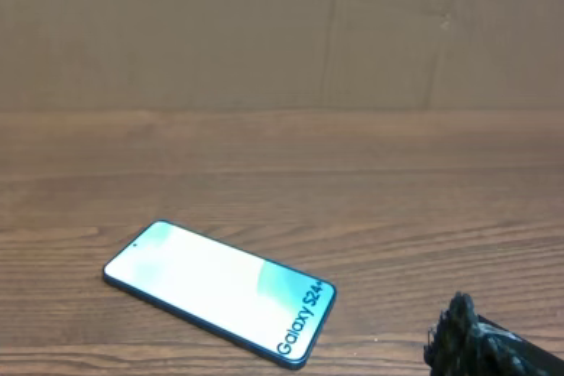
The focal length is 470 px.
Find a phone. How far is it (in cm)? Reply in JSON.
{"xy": [246, 298], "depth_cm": 32.0}
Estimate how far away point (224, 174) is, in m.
0.480
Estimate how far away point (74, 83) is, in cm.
60.4
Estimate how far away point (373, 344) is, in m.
0.297
